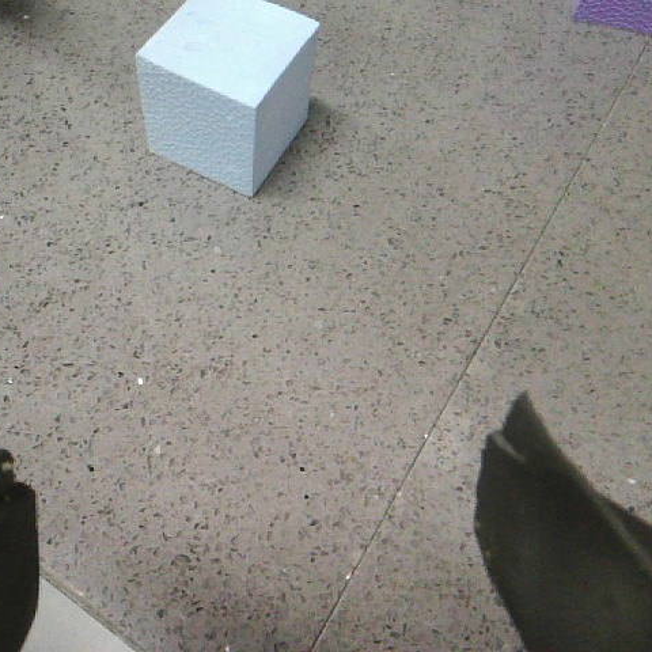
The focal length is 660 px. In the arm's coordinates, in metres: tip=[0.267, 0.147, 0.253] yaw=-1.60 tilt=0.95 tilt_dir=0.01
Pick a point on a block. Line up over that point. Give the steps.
Block: at (224, 71)
Where the gripper would land: (274, 619)
Gap right in the image ≈ -0.009 m
Gap up in the image ≈ 0.200 m
Image right, in the arm's axes = (cos(yaw), sin(yaw)) = (cos(-1.60), sin(-1.60)) = (-0.029, -1.000)
Image up, in the arm's axes = (-sin(yaw), cos(yaw)) = (1.000, -0.029)
Move = gap right * image right + gap up * image up = -0.009 * (-0.029, -1.000) + 0.200 * (1.000, -0.029) = (0.200, 0.003) m
Target = tip + move = (0.267, 0.147) + (0.200, 0.003) = (0.467, 0.150) m
Distance to move = sqrt(0.200^2 + 0.003^2) = 0.200 m
Already lined up (within 0.02 m)? 0.200 >= 0.02, so no
